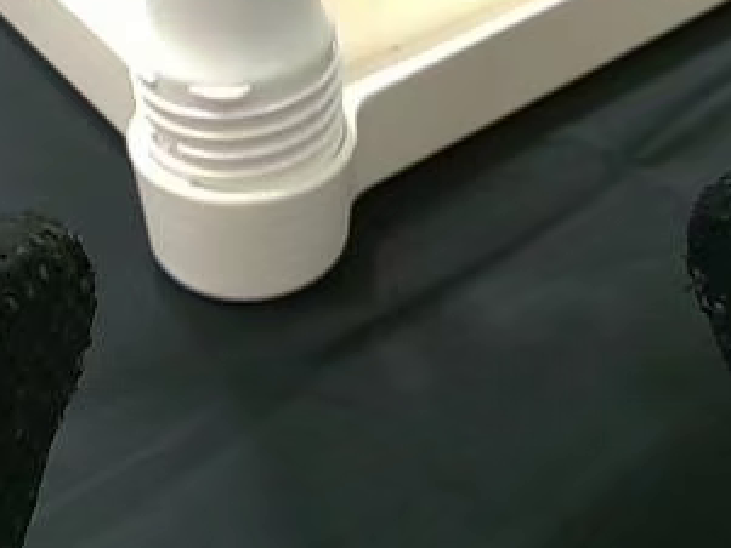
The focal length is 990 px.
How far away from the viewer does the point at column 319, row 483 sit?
7.8 inches
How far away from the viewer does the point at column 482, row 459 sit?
8.1 inches
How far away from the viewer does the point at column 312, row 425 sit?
8.2 inches
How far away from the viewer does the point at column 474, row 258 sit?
9.7 inches
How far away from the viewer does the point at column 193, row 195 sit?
8.2 inches
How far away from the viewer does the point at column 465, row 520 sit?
7.7 inches
